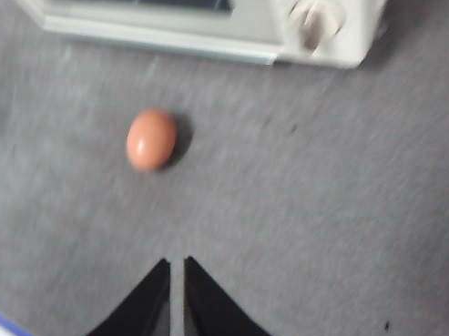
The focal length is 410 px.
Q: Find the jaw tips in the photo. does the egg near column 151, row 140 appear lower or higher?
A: Higher
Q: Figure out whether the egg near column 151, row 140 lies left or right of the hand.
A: left
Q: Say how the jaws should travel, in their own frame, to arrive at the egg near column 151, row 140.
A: Left by 2.1 cm; down by 3.2 cm; forward by 24.0 cm
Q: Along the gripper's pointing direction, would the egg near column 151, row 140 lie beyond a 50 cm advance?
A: No
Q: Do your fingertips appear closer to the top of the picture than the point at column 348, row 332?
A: Yes
